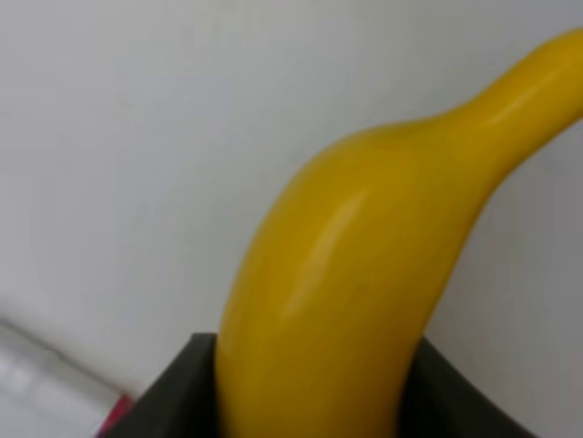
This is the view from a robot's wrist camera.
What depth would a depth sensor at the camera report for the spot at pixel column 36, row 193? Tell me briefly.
Looks like 16.1 cm.

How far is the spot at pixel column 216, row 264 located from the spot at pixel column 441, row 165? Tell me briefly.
That's roughly 9.5 cm.

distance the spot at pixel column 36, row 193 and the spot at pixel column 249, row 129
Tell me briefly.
I get 6.5 cm.

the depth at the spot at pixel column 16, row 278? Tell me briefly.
The depth is 16.8 cm.

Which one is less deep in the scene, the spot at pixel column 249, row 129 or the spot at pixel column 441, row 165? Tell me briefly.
The spot at pixel column 441, row 165 is nearer the lens.

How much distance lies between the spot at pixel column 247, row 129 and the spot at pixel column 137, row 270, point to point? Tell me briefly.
Estimated: 5.5 cm.

